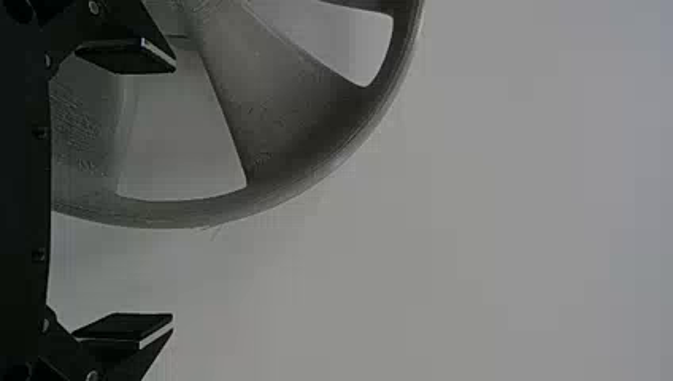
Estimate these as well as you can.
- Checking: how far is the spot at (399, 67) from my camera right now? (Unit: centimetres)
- 18.4 centimetres
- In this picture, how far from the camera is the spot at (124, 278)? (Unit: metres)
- 0.274 metres
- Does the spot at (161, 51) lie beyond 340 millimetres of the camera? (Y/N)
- N
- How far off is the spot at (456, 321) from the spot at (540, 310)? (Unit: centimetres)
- 7.1 centimetres
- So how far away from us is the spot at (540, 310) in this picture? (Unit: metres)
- 0.282 metres
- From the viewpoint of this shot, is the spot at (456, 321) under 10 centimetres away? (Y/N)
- N
